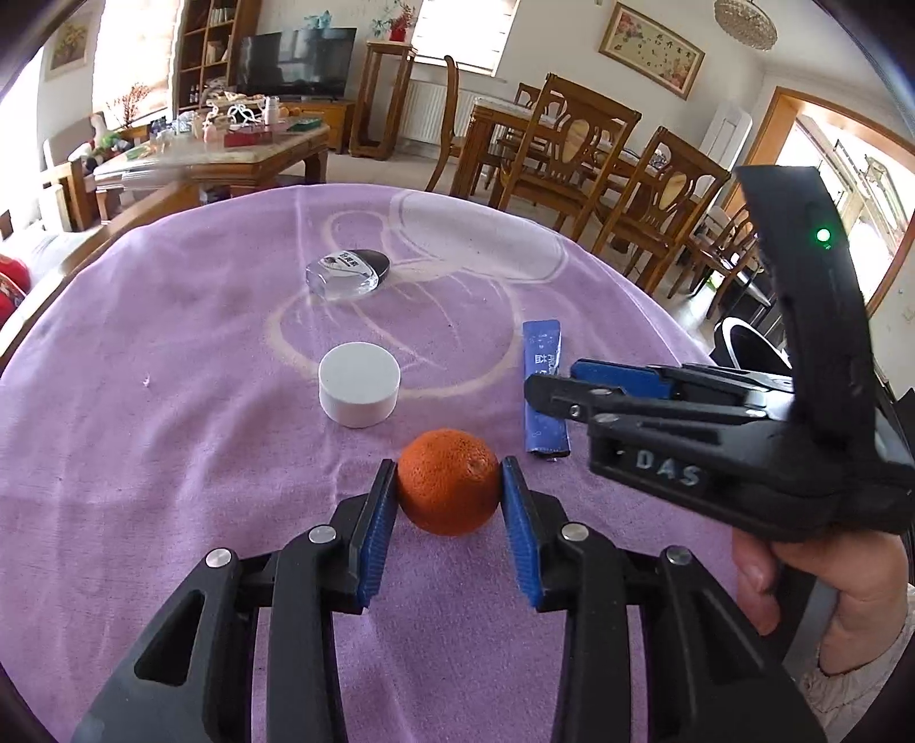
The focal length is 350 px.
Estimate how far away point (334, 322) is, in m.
0.184
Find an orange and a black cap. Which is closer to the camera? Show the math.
Orange: at (448, 482), depth ≈ 10.6 cm
Black cap: at (374, 262), depth ≈ 20.8 cm
Comparison: 10.6 < 20.8
Closer: orange
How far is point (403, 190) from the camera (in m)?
0.302
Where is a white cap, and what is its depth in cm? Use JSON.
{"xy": [359, 392], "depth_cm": 14.1}
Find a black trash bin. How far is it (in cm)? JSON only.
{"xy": [744, 343], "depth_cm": 33.8}
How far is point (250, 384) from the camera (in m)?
0.146
